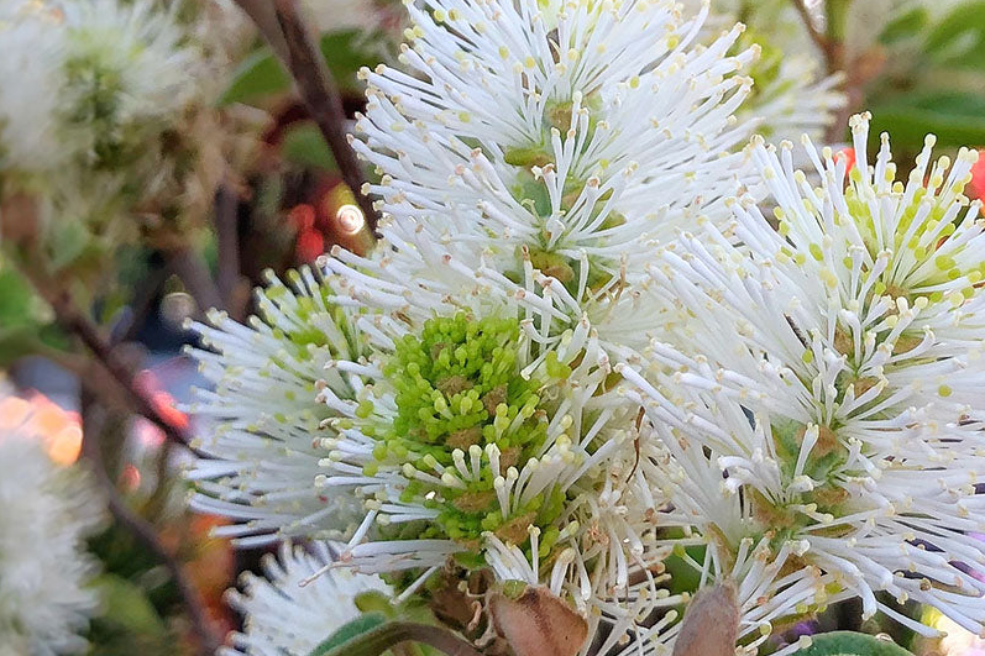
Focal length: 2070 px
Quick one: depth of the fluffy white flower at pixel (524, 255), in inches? 6.5 in
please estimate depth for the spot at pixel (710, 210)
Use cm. 16.7 cm
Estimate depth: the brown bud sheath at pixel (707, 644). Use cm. 15.8 cm
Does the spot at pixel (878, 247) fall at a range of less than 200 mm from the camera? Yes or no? yes
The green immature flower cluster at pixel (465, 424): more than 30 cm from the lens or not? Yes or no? no
